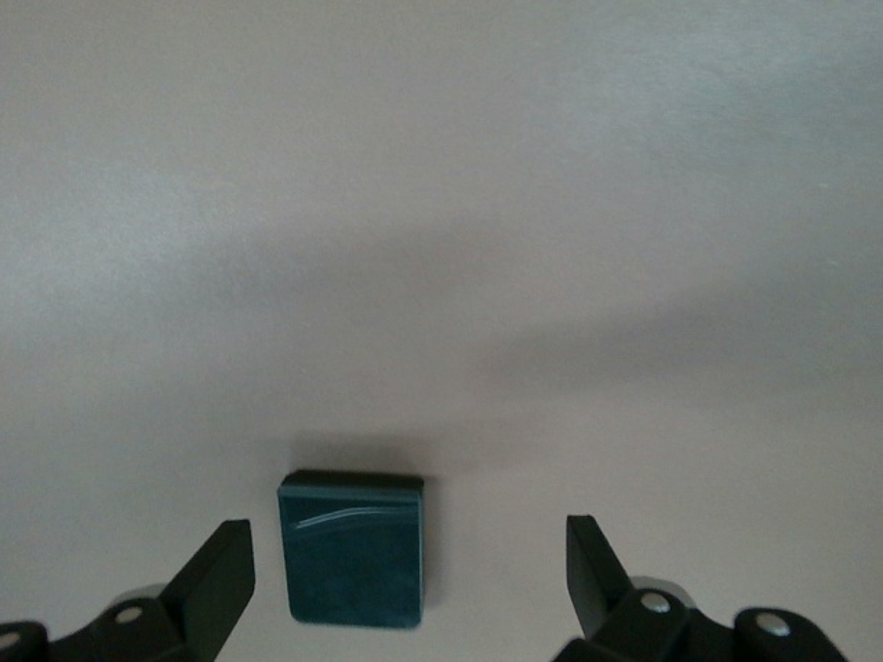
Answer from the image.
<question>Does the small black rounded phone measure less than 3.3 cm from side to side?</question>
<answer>no</answer>
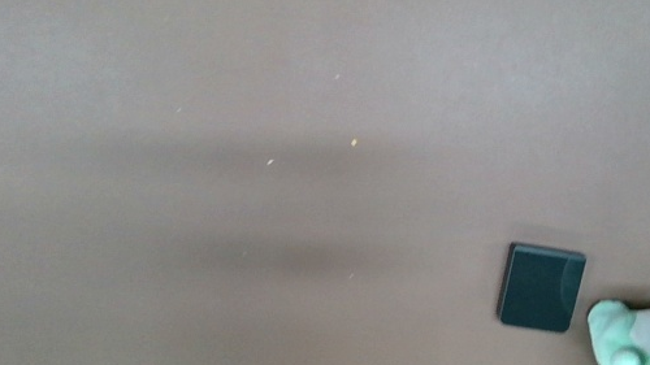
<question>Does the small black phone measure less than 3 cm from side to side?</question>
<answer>no</answer>
